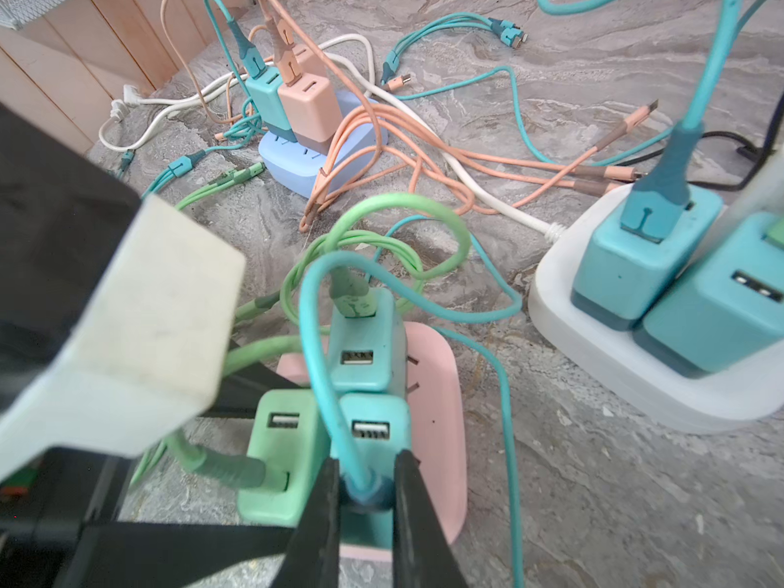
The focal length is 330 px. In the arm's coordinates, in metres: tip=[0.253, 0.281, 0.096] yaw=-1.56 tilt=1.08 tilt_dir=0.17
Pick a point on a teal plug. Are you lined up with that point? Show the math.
Teal plug: at (374, 502)
Where the gripper would land if it went straight down: (352, 473)
Gap right in the picture: about 0.007 m
Gap up in the picture: about -0.006 m
Picture right, in the arm's axes = (cos(yaw), sin(yaw)) = (cos(-1.56), sin(-1.56)) = (0.011, -1.000)
Picture up, in the arm's axes = (-sin(yaw), cos(yaw)) = (1.000, 0.011)
Move = gap right * picture right + gap up * picture up = 0.007 * (0.011, -1.000) + (-0.006) * (1.000, 0.011) = (-0.006, -0.007) m
Target = tip + move = (0.253, 0.281) + (-0.006, -0.007) = (0.247, 0.274) m
Distance to move = sqrt((-0.006)^2 + (-0.007)^2) = 0.009 m
Lined up (within 0.02 m)? 0.009 < 0.02, so yes
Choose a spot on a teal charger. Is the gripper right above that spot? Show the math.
Teal charger: at (370, 430)
Where the gripper would land if it went straight down: (352, 473)
Gap right in the picture: about 0.004 m
Gap up in the picture: about 0.012 m
Picture right, in the arm's axes = (cos(yaw), sin(yaw)) = (cos(-1.56), sin(-1.56)) = (0.011, -1.000)
Picture up, in the arm's axes = (-sin(yaw), cos(yaw)) = (1.000, 0.011)
Move = gap right * picture right + gap up * picture up = 0.004 * (0.011, -1.000) + 0.012 * (1.000, 0.011) = (0.012, -0.004) m
Target = tip + move = (0.253, 0.281) + (0.012, -0.004) = (0.265, 0.277) m
Distance to move = sqrt(0.012^2 + (-0.004)^2) = 0.013 m
Lined up (within 0.02 m)? 0.013 < 0.02, so yes
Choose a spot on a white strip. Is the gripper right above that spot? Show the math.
White strip: at (676, 405)
Where the gripper would land if it went straight down: (352, 473)
Gap right in the picture: about 0.115 m
Gap up in the picture: about 0.025 m
Picture right, in the arm's axes = (cos(yaw), sin(yaw)) = (cos(-1.56), sin(-1.56)) = (0.011, -1.000)
Picture up, in the arm's axes = (-sin(yaw), cos(yaw)) = (1.000, 0.011)
Move = gap right * picture right + gap up * picture up = 0.115 * (0.011, -1.000) + 0.025 * (1.000, 0.011) = (0.026, -0.115) m
Target = tip + move = (0.253, 0.281) + (0.026, -0.115) = (0.279, 0.166) m
Distance to move = sqrt(0.026^2 + (-0.115)^2) = 0.118 m
Lined up (within 0.02 m)? 0.118 >= 0.02, so no
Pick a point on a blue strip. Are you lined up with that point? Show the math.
Blue strip: at (287, 170)
Where the gripper would land if it went straight down: (352, 473)
Gap right in the picture: about -0.074 m
Gap up in the picture: about 0.216 m
Picture right, in the arm's axes = (cos(yaw), sin(yaw)) = (cos(-1.56), sin(-1.56)) = (0.011, -1.000)
Picture up, in the arm's axes = (-sin(yaw), cos(yaw)) = (1.000, 0.011)
Move = gap right * picture right + gap up * picture up = -0.074 * (0.011, -1.000) + 0.216 * (1.000, 0.011) = (0.215, 0.076) m
Target = tip + move = (0.253, 0.281) + (0.215, 0.076) = (0.468, 0.357) m
Distance to move = sqrt(0.215^2 + 0.076^2) = 0.228 m
Lined up (within 0.02 m)? 0.228 >= 0.02, so no
